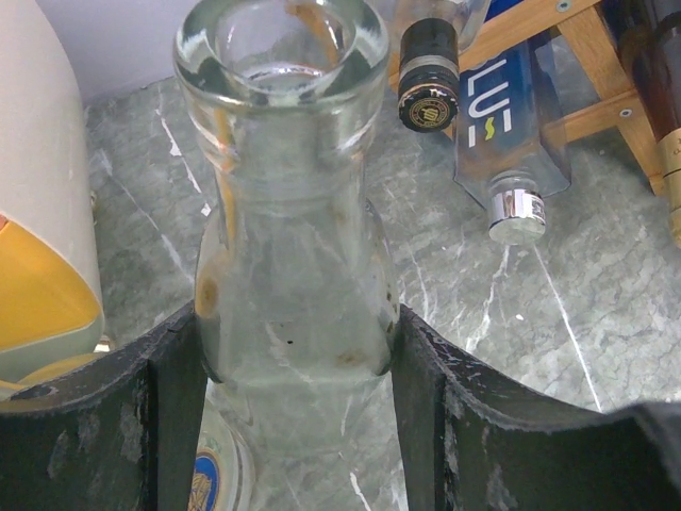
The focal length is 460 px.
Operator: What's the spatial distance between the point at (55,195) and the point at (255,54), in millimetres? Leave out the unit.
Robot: 151
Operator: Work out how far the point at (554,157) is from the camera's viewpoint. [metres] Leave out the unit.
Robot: 0.292
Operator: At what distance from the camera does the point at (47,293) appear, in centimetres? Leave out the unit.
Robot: 18.9
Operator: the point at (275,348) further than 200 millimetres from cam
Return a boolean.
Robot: false
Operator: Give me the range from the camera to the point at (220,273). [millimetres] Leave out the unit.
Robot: 112
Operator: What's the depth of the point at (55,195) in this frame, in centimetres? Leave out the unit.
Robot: 19.6
